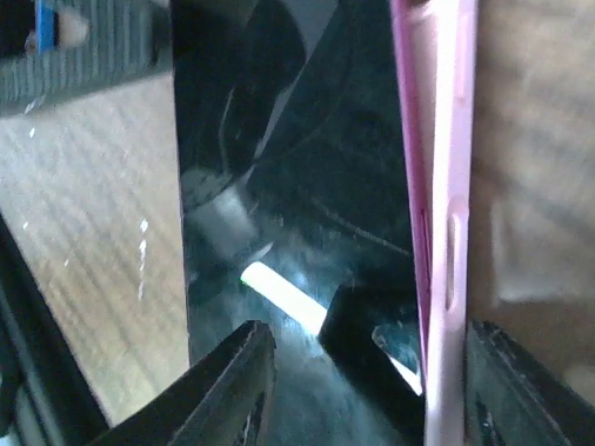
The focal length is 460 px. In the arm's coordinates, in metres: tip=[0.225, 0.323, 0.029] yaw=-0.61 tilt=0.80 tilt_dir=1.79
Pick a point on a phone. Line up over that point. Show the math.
Phone: at (298, 174)
Where the gripper would land: (398, 338)
Offset right in the picture ≈ -0.029 m
Offset up in the picture ≈ 0.038 m
Picture right, in the arm's axes = (cos(yaw), sin(yaw)) = (cos(-0.61), sin(-0.61)) = (0.820, -0.573)
Picture up, in the arm's axes = (-sin(yaw), cos(yaw)) = (0.573, 0.820)
Move = offset right × picture right + offset up × picture up = -0.029 × (0.820, -0.573) + 0.038 × (0.573, 0.820) = (-0.002, 0.048) m
New position = tip + move = (0.225, 0.323) + (-0.002, 0.048) = (0.223, 0.371) m
Length of the move = √((-0.002)² + 0.048²) = 0.048 m
Already lined up (within 0.02 m)? 0.048 ≥ 0.02, so no
